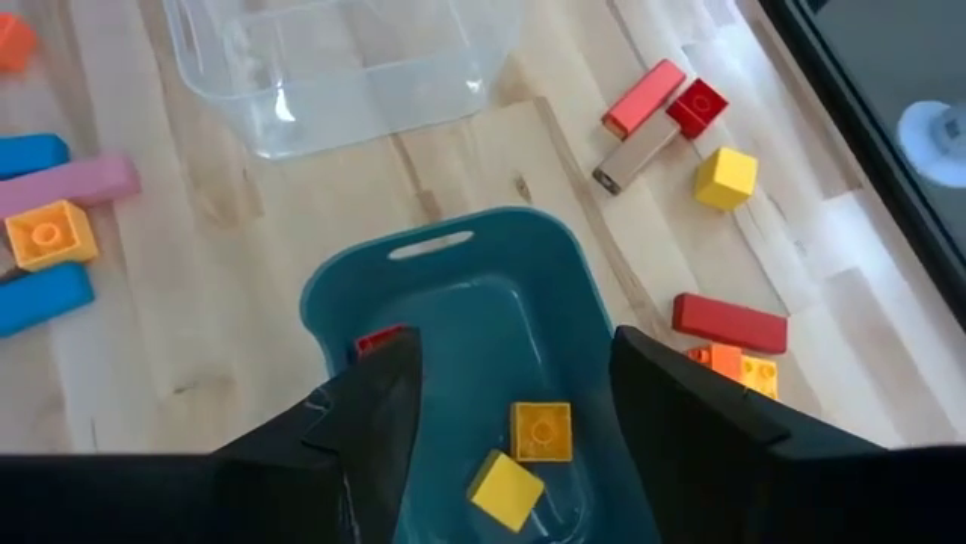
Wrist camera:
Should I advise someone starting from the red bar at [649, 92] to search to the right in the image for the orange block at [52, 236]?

no

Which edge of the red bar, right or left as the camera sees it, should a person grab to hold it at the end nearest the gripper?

left

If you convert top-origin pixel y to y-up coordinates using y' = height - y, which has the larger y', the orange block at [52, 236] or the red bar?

the red bar

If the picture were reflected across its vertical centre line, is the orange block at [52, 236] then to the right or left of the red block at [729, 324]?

right

